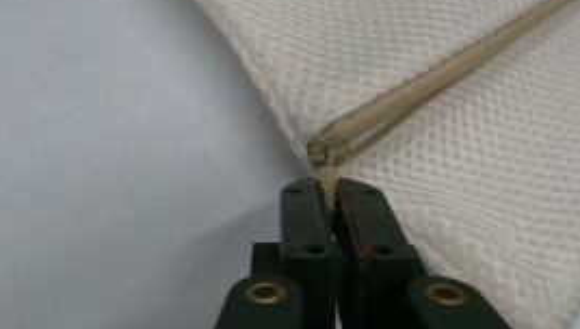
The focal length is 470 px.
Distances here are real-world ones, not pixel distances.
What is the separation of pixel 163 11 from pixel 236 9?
0.03 meters

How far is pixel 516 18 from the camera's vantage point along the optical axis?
181 millimetres

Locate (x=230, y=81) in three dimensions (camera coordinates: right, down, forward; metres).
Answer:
(-0.018, -0.025, 0.144)

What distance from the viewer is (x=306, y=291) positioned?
0.07m

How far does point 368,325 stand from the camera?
7.6cm

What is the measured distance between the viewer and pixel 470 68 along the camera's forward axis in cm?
16.3

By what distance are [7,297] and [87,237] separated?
0.02 meters

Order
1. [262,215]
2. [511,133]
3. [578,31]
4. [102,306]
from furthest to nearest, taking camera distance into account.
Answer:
1. [578,31]
2. [511,133]
3. [262,215]
4. [102,306]

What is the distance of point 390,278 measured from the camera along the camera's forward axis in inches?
2.96

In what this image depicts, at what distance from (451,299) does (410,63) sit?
92 mm

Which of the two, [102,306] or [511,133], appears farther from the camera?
[511,133]

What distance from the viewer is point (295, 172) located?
0.12m

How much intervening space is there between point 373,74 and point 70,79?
8.7cm

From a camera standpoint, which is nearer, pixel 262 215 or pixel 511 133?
pixel 262 215

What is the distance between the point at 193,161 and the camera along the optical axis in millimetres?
129

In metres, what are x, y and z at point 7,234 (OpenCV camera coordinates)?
(-0.066, 0.016, 0.107)

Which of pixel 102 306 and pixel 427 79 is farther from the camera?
pixel 427 79

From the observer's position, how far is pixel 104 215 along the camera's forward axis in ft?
0.38

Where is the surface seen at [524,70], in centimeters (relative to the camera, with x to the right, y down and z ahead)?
(8.7, -3.5, 17.7)

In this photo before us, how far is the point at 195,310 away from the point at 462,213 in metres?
0.07

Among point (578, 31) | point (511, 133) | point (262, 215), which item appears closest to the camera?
point (262, 215)

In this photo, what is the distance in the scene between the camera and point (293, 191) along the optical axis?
0.322ft

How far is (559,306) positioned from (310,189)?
7.4cm
